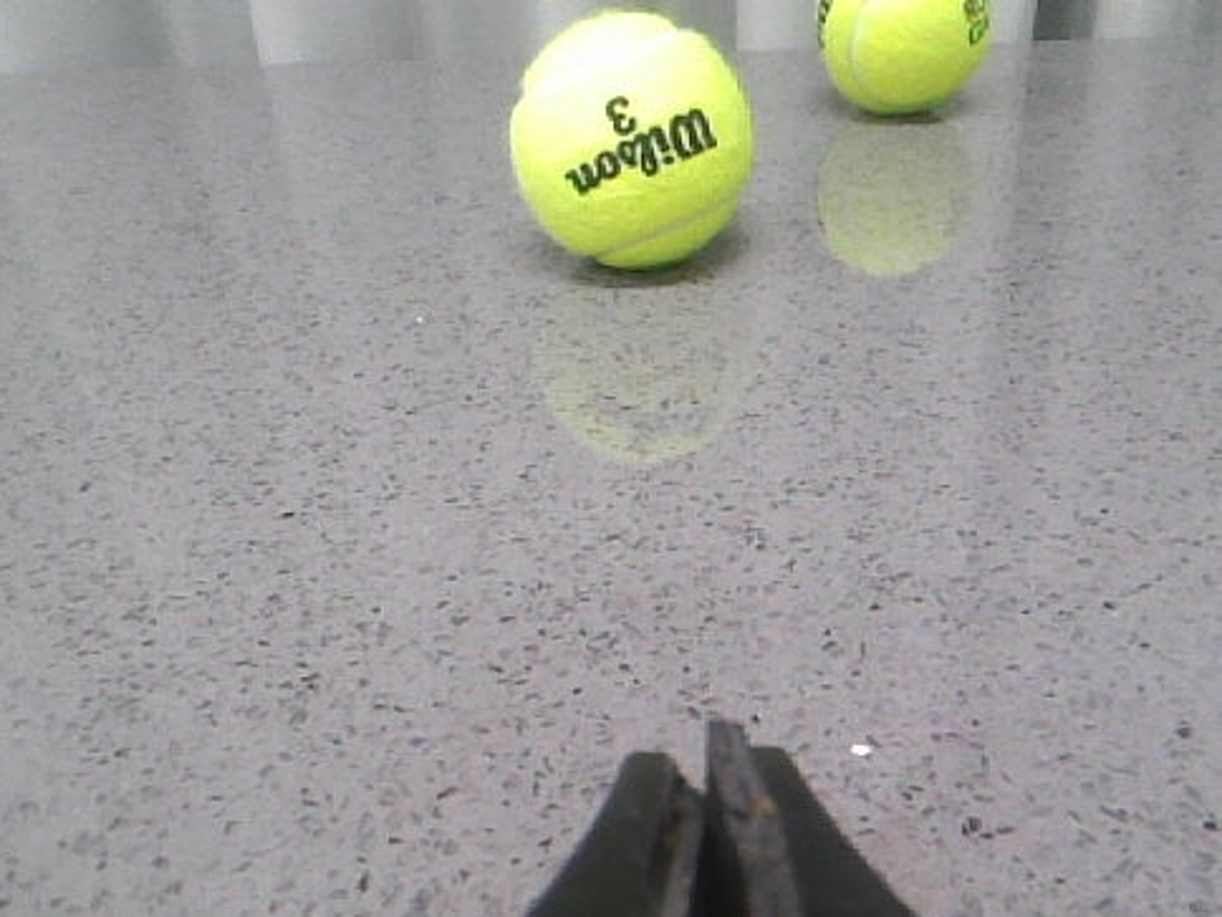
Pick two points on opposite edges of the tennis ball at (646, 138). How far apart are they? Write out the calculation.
Physical span ≈ 6.6 cm
Opposite edges: (511, 138), (751, 138)
Apparent span = 751 − 511 = 240 px
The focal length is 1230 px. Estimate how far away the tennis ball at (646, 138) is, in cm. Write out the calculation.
Distance = focal length × physical span / apparent span = 1230 × 6.6 / 240 = 33.8 cm
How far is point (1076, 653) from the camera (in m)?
0.212
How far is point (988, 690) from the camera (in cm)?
20.4
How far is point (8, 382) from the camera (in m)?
0.316
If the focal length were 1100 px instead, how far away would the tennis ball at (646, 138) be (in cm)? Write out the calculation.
Distance = focal length × physical span / apparent span = 1100 × 6.6 / 240 = 30.2 cm
